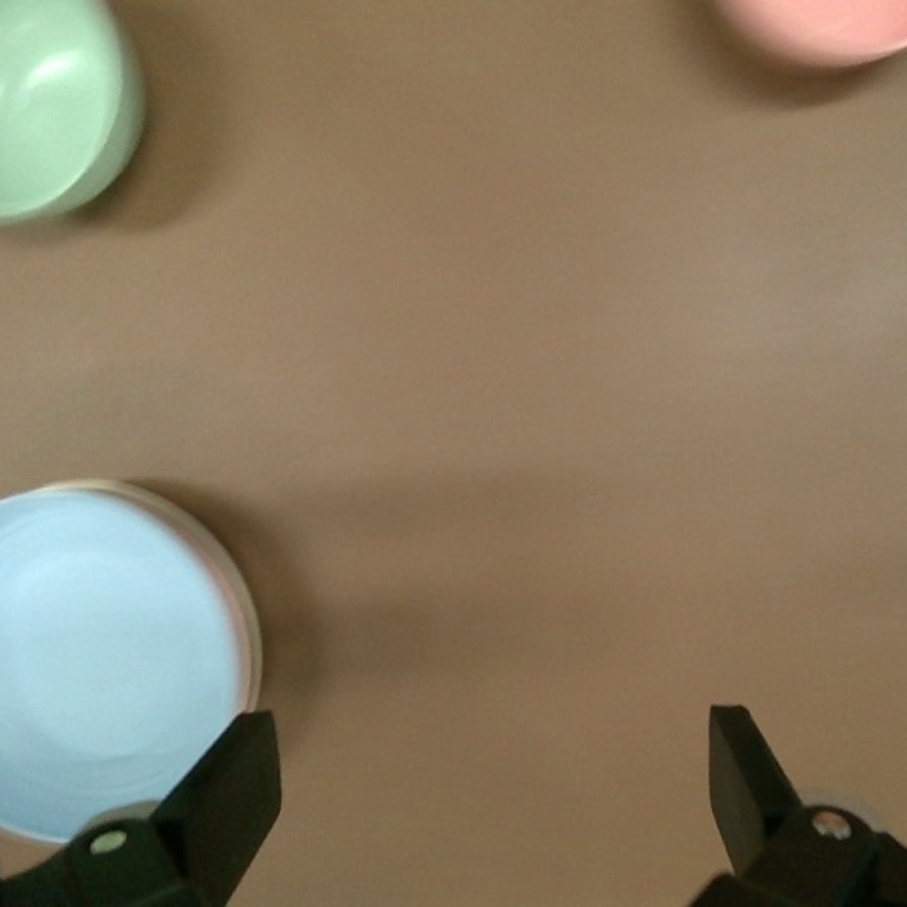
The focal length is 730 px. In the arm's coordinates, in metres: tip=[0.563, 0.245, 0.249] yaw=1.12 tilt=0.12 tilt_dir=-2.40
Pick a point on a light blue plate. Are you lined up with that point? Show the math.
Light blue plate: at (95, 662)
Spot straight below the gripper: (569, 526)
Gap right in the picture ~ -0.272 m
Gap up in the picture ~ -0.073 m
Picture right, in the arm's axes = (cos(yaw), sin(yaw)) = (cos(1.12), sin(1.12)) = (0.436, 0.900)
Picture up, in the arm's axes = (-sin(yaw), cos(yaw)) = (-0.900, 0.436)
Move = gap right * picture right + gap up * picture up = -0.272 * (0.436, 0.900) + (-0.073) * (-0.900, 0.436) = (-0.053, -0.277) m
Goal = tip + move = (0.563, 0.245) + (-0.053, -0.277) = (0.510, -0.032) m
Length of the move = sqrt((-0.053)**2 + (-0.277)**2) = 0.282 m
Lined up (within 0.02 m)? 0.282 >= 0.02, so no
